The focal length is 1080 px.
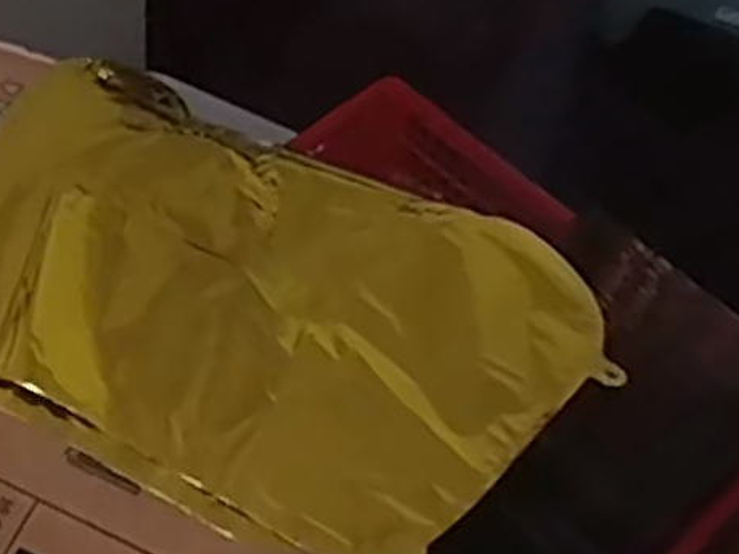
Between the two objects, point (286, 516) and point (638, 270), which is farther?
point (638, 270)

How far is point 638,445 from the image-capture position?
0.84m

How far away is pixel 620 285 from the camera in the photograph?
0.89 meters

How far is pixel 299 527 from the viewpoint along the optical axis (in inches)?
19.12

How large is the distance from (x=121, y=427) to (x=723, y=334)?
1.862 feet

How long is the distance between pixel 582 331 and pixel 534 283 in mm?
35

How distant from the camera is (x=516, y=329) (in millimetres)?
570

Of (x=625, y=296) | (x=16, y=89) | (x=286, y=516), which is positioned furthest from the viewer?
(x=625, y=296)

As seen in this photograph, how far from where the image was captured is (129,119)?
598 mm

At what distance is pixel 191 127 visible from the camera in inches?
23.73

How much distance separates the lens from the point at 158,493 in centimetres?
47.9

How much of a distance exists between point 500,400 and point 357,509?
0.10m

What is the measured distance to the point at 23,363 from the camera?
491 millimetres

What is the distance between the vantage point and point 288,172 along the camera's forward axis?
0.60m

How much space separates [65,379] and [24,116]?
178 millimetres

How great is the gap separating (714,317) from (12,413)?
1.989ft

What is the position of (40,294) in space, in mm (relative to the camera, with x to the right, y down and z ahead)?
(-162, 9, 514)

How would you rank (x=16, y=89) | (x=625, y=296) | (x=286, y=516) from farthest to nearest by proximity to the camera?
(x=625, y=296), (x=16, y=89), (x=286, y=516)

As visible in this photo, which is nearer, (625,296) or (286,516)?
(286,516)

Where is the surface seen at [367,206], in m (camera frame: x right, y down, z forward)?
(-0.004, -0.038, 0.591)

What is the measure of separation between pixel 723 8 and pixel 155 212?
4.964 feet

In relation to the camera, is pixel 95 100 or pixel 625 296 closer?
pixel 95 100

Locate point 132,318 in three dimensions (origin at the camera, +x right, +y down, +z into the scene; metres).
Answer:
(-0.116, 0.020, 0.513)
